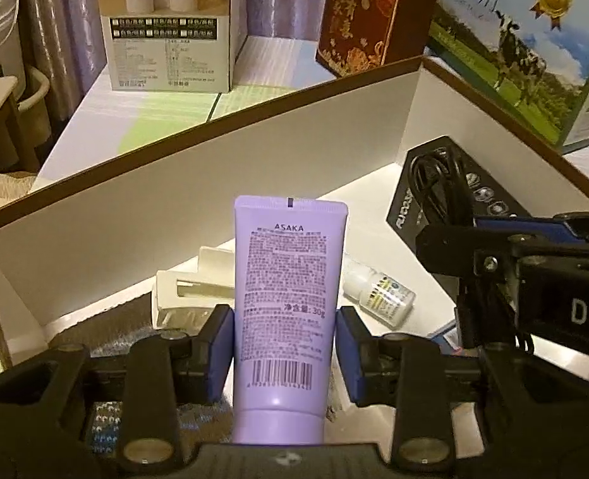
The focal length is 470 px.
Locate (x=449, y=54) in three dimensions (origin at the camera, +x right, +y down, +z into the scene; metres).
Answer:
(0.200, -0.235, 0.549)

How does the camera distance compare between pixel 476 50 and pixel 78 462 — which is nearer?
pixel 78 462

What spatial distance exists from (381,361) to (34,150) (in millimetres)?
1498

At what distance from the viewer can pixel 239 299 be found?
157 mm

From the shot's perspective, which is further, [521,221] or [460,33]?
[460,33]

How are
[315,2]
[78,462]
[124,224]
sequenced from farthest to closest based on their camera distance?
1. [315,2]
2. [124,224]
3. [78,462]

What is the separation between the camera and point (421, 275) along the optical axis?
1.165 feet

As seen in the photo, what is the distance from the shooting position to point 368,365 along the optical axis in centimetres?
10.7

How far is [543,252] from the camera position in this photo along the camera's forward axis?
120mm

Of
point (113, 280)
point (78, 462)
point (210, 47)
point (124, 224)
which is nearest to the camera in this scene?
point (78, 462)

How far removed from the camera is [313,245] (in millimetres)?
168

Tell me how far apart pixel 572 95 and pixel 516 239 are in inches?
14.17

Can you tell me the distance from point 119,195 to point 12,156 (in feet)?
3.883

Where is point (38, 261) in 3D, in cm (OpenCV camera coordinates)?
(-15.3, 1.5, 25.4)

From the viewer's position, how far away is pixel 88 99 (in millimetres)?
459

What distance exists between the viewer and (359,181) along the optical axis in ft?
1.344

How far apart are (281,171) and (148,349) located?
25.2cm

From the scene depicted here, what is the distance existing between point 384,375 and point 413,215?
0.257 meters

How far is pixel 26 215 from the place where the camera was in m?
0.229

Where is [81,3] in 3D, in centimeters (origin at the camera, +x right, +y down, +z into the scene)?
(-65.8, -71.5, 121.2)

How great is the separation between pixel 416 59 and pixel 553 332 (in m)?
0.290

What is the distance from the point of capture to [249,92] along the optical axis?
1.599 ft
